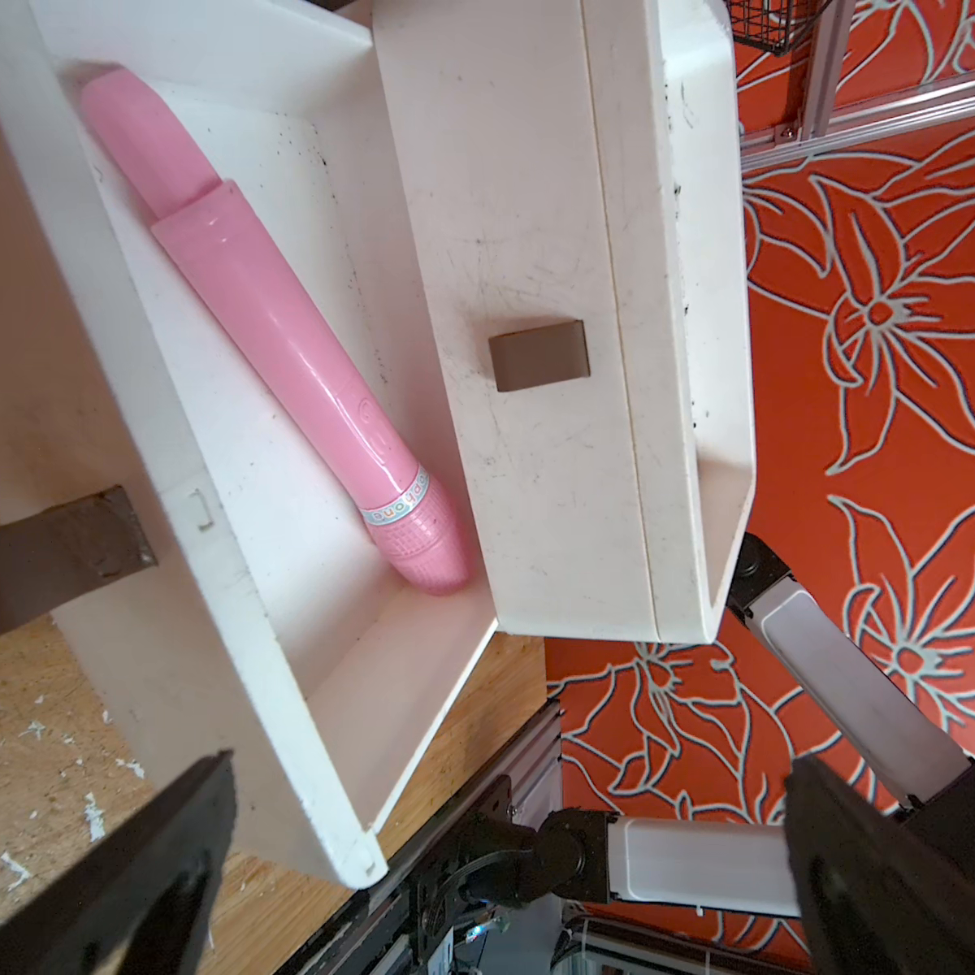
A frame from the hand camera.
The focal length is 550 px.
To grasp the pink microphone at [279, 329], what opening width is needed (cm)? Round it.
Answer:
3cm.
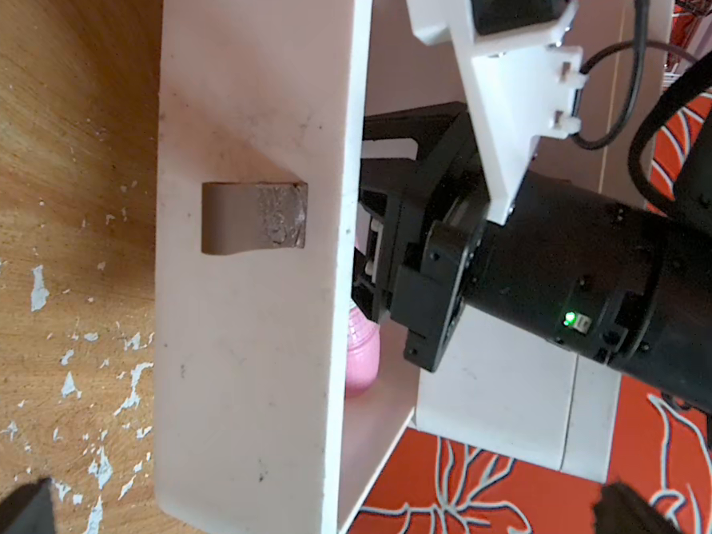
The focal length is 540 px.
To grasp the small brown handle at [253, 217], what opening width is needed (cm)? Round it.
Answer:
2cm.
